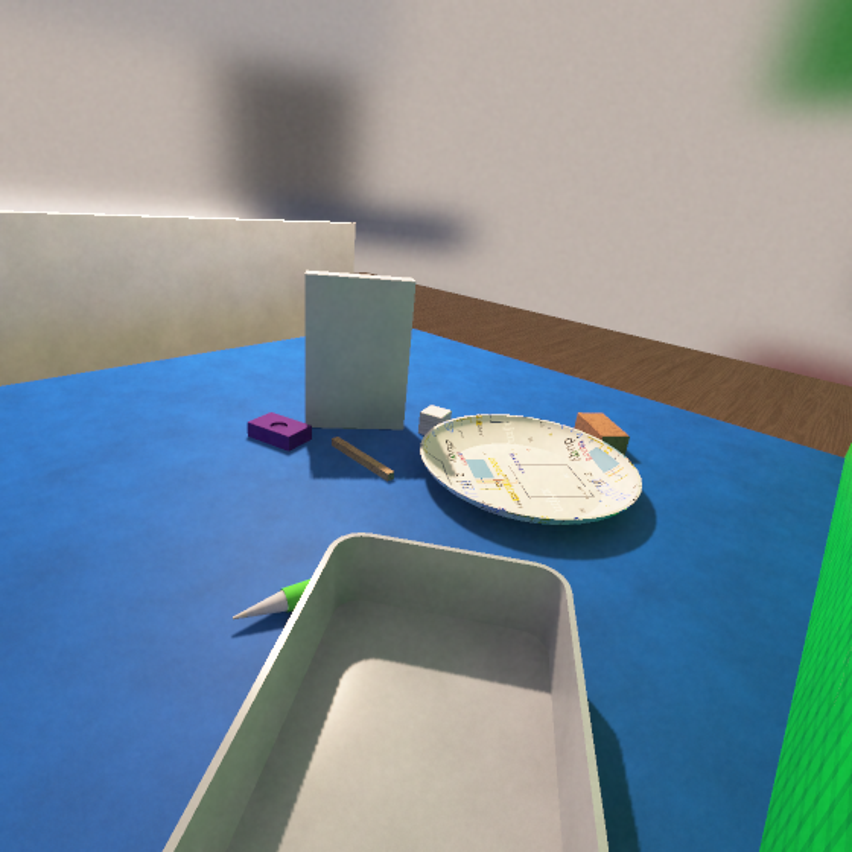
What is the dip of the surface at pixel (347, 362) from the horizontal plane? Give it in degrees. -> 90
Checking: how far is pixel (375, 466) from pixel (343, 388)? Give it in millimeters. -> 130
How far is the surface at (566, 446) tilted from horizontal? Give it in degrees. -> 32
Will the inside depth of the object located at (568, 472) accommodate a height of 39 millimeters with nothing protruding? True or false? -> false
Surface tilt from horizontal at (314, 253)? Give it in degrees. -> 90
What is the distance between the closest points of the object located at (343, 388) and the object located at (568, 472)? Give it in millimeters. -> 56
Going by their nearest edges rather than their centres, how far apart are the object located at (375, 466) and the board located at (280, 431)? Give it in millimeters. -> 28
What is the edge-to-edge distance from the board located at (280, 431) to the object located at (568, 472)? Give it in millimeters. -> 138
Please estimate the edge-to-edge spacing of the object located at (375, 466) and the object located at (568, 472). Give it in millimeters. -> 33
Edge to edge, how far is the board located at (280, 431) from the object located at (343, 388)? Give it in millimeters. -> 21
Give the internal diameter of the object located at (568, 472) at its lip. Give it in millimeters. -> 239
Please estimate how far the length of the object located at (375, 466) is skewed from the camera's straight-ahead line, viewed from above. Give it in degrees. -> 46
